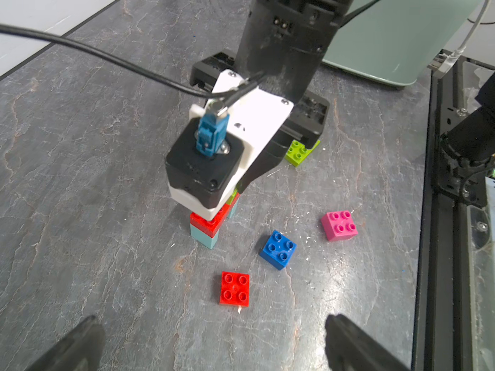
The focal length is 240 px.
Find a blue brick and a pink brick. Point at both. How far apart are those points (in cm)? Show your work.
Blue brick: pixel (278, 251), depth ≈ 28.7 cm
Pink brick: pixel (340, 227), depth ≈ 30.7 cm
Difference across the image ≈ 8.8 cm
Depth difference = 30.7 − 28.7 = 2.0 cm
Straight-line distance = √(difference across the image² + depth difference²) = √(8.8² + 2.0²) = 9.0 cm
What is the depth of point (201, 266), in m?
0.291
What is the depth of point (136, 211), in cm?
31.9
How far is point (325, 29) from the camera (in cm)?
13.6
